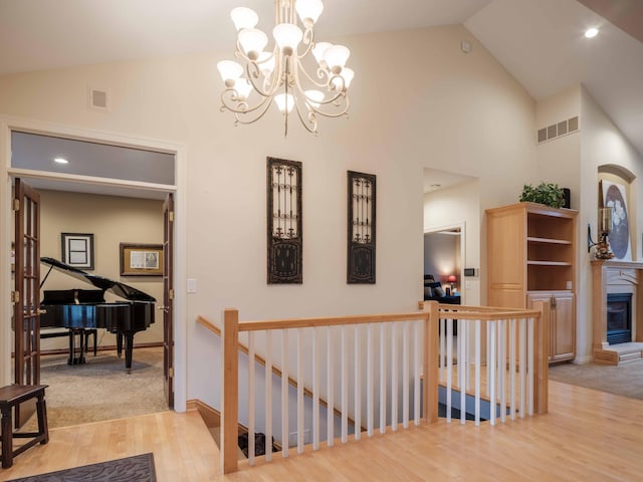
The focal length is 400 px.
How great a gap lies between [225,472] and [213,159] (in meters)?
2.66

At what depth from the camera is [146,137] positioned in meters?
3.60

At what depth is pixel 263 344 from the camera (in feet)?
13.4

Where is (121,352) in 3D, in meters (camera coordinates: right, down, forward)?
(-3.07, 1.72, 6.18)

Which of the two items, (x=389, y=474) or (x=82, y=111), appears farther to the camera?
(x=82, y=111)

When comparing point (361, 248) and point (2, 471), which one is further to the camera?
point (361, 248)

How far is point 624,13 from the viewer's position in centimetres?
204

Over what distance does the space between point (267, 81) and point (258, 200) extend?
54.1 inches

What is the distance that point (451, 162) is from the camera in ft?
17.7

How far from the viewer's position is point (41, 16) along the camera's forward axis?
2.74 meters

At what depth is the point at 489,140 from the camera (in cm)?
578

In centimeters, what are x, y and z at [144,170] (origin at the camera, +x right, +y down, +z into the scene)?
(-173, -69, 394)

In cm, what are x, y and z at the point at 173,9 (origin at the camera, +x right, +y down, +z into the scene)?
(-117, -183, 319)

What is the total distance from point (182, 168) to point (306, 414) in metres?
2.85

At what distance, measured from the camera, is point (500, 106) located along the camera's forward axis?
5.94 m

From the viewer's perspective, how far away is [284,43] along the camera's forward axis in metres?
2.38

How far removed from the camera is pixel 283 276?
417 cm

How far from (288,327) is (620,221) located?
21.2ft

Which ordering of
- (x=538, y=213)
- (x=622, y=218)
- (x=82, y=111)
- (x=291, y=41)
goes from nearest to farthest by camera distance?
(x=291, y=41) < (x=82, y=111) < (x=538, y=213) < (x=622, y=218)

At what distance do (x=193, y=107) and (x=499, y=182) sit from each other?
431cm

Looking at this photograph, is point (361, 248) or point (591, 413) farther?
point (361, 248)

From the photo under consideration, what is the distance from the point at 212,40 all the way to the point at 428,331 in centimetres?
322

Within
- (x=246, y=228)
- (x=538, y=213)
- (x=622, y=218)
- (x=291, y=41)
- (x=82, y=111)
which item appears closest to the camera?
(x=291, y=41)
